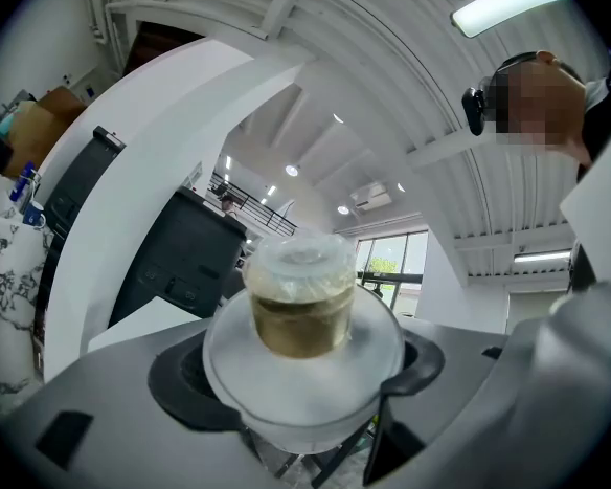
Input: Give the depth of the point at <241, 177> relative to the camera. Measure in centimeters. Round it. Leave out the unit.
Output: 575
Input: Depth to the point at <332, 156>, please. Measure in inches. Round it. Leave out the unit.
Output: 194
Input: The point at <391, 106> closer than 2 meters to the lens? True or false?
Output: True.
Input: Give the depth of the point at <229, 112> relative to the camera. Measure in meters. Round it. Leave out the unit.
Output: 0.61
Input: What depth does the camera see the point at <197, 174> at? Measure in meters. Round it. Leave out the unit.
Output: 2.07
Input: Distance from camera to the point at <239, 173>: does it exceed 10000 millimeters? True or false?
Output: False.
